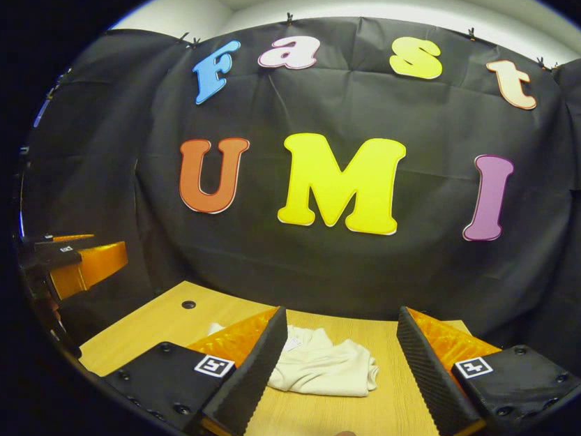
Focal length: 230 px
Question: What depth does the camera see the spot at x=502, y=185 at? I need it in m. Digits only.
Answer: 0.483

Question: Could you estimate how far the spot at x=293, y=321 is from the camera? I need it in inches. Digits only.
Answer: 27.8

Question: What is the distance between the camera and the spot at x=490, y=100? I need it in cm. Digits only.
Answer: 47.1

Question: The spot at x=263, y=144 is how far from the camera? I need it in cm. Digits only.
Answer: 73.6

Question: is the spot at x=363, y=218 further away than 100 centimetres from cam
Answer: no

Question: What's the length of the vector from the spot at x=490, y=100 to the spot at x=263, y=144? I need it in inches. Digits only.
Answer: 35.1

